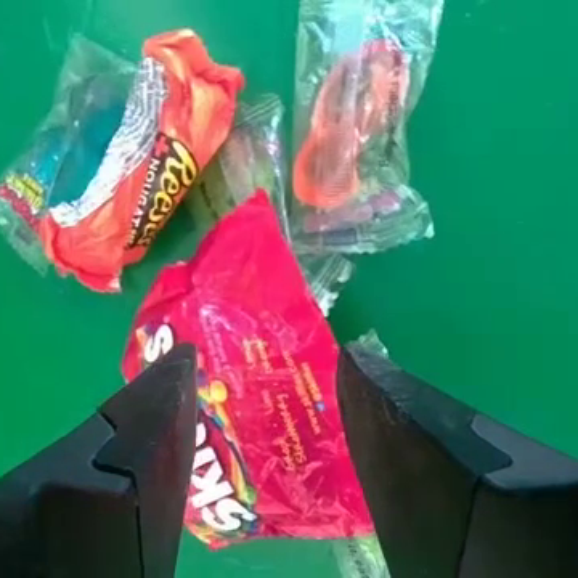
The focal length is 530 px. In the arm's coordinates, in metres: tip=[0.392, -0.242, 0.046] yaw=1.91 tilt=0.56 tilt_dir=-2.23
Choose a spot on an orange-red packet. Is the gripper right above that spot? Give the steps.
Orange-red packet: pixel (140, 161)
Spot straight below the gripper: (305, 370)
Error right in the image ≈ -0.045 m
Error up in the image ≈ 0.057 m
Image right, in the arm's axes = (cos(yaw), sin(yaw)) = (cos(1.91), sin(1.91)) = (-0.333, 0.943)
Image up, in the arm's axes = (-sin(yaw), cos(yaw)) = (-0.943, -0.333)
Move = error right × image right + error up × image up = -0.045 × (-0.333, 0.943) + 0.057 × (-0.943, -0.333) = (-0.039, -0.061) m
New position = tip + move = (0.392, -0.242) + (-0.039, -0.061) = (0.353, -0.303) m
Length of the move = √((-0.039)² + (-0.061)²) = 0.072 m
Lined up (within 0.02 m)? 0.072 ≥ 0.02, so no
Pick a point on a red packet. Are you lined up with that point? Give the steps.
Red packet: pixel (251, 386)
Spot straight below the gripper: (305, 370)
Error right in the image ≈ -0.014 m
Error up in the image ≈ -0.004 m
Image right, in the arm's axes = (cos(yaw), sin(yaw)) = (cos(1.91), sin(1.91)) = (-0.333, 0.943)
Image up, in the arm's axes = (-sin(yaw), cos(yaw)) = (-0.943, -0.333)
Move = error right × image right + error up × image up = -0.014 × (-0.333, 0.943) + (-0.004) × (-0.943, -0.333) = (0.008, -0.012) m
New position = tip + move = (0.392, -0.242) + (0.008, -0.012) = (0.400, -0.254) m
Length of the move = √(0.008² + (-0.012)²) = 0.014 m
Lined up (within 0.02 m)? 0.014 < 0.02, so yes
